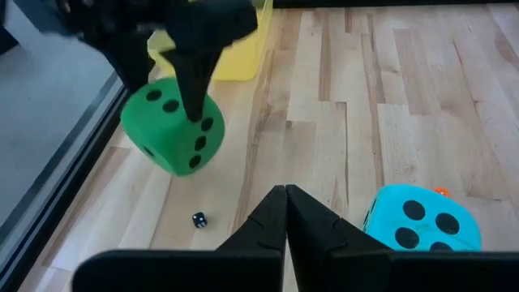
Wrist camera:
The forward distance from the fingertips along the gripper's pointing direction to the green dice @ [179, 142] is 141 millimetres.
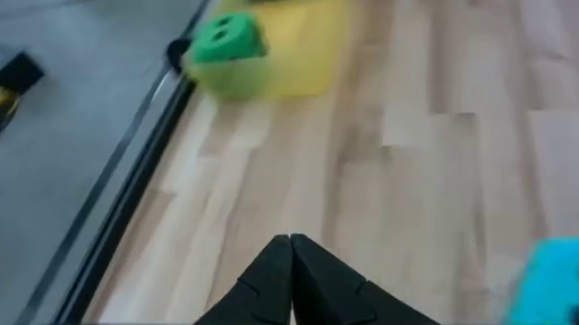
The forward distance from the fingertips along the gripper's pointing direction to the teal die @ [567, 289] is 64 millimetres.
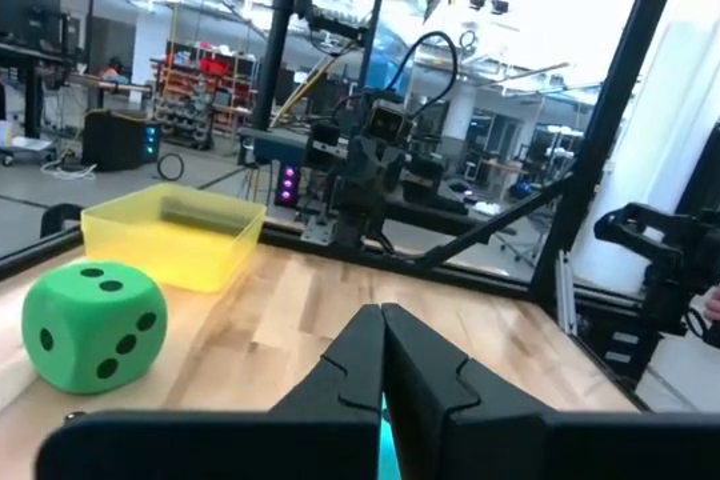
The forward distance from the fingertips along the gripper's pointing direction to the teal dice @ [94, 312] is 175 millimetres.
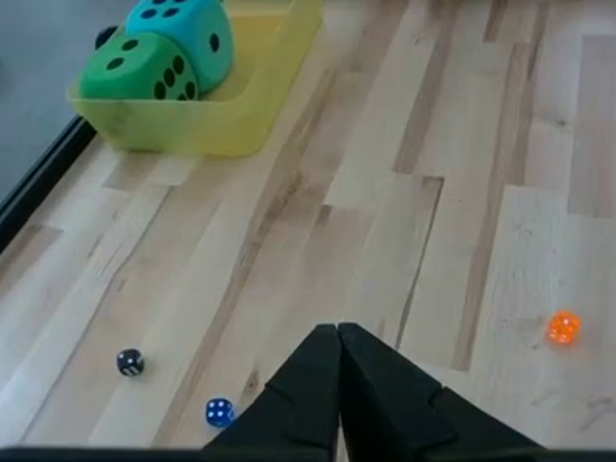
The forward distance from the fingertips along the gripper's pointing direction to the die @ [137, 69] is 362 millimetres.
